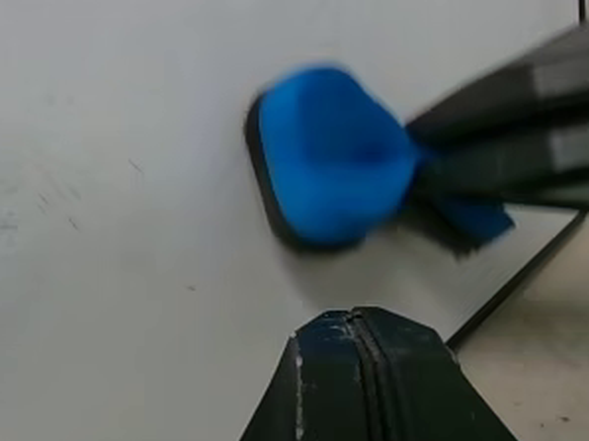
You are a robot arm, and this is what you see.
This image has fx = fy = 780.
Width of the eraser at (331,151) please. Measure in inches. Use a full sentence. The breadth of the eraser at (331,151) is about 1 inch.
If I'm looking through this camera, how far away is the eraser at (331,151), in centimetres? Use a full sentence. The camera is separated from the eraser at (331,151) by 14 centimetres.
